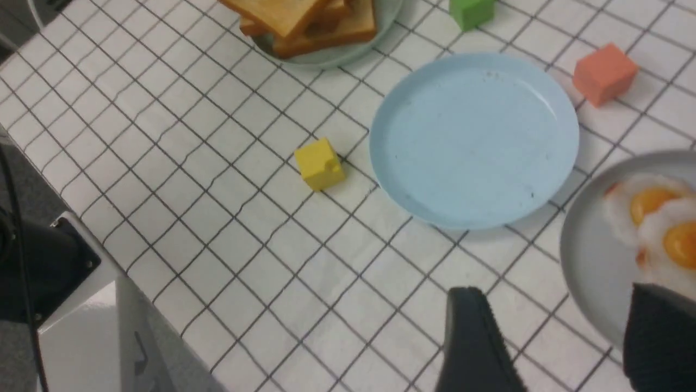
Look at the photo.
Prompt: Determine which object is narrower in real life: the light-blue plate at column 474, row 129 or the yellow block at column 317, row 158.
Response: The yellow block.

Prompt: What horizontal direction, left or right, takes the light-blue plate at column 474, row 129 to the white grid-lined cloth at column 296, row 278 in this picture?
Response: Left.

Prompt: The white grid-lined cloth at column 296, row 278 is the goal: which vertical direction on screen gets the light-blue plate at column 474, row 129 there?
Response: Down.

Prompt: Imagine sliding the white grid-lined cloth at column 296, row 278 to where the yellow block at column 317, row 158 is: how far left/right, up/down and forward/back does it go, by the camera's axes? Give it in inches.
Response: Right 0.8 inches, then up 4.5 inches, then forward 0.1 inches.

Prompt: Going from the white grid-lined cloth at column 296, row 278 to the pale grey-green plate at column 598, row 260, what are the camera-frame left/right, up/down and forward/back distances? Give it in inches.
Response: Right 10.0 inches, then up 0.9 inches, then back 2.4 inches.

